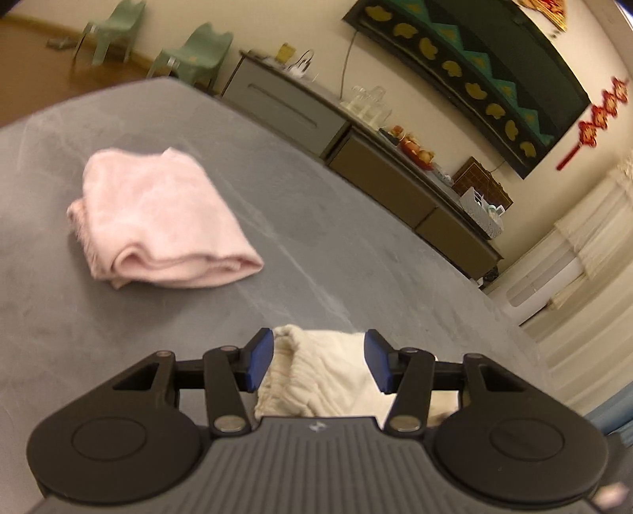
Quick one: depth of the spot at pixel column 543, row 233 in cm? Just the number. 173
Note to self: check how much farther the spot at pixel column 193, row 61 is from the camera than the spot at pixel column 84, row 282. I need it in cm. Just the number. 102
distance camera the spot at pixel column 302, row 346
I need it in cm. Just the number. 19
